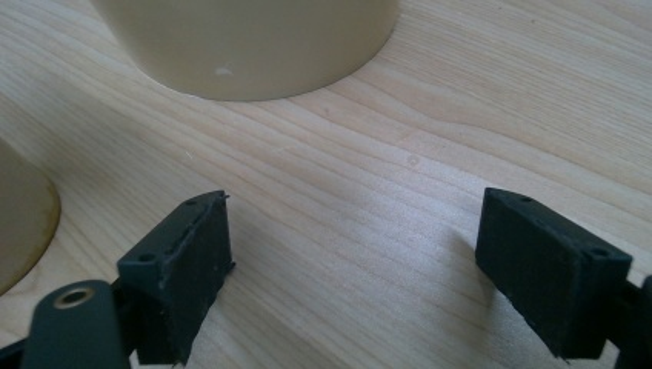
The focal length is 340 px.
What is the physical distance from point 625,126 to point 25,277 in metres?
0.21

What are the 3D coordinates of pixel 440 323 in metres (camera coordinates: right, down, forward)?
(0.032, 0.039, 0.093)

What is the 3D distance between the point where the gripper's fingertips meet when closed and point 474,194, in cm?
4.2

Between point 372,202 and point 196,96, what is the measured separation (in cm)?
8.3

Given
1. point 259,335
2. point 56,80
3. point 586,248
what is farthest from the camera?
point 56,80

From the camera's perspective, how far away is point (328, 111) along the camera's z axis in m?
0.13

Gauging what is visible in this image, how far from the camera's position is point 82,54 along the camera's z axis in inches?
5.82

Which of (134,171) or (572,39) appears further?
(572,39)

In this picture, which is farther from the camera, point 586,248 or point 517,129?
point 517,129

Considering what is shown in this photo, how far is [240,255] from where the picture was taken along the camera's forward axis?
103 millimetres

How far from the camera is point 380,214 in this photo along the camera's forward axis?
110mm

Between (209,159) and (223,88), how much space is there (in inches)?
1.11

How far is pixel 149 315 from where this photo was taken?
0.06 meters

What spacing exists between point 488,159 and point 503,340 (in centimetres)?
6.0

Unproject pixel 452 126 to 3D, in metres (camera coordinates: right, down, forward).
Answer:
(0.049, -0.022, 0.127)

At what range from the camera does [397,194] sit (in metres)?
0.11

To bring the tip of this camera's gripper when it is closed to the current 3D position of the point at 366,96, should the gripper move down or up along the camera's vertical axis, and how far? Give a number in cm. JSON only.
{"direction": "up", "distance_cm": 4.2}

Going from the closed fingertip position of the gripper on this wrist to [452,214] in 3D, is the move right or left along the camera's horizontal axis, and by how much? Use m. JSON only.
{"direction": "right", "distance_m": 0.033}

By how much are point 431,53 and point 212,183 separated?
0.11 metres

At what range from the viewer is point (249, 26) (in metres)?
0.10

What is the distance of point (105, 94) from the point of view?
13.6cm

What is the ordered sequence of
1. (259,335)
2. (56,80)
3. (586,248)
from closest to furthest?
(586,248) < (259,335) < (56,80)

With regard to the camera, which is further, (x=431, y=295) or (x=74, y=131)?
(x=74, y=131)

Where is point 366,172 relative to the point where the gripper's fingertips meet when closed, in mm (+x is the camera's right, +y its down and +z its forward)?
(6, -10, 5)

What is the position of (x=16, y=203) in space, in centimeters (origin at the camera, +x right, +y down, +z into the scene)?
(-8.8, 0.6, 9.5)

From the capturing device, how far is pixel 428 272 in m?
0.10

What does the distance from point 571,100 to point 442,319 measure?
105mm
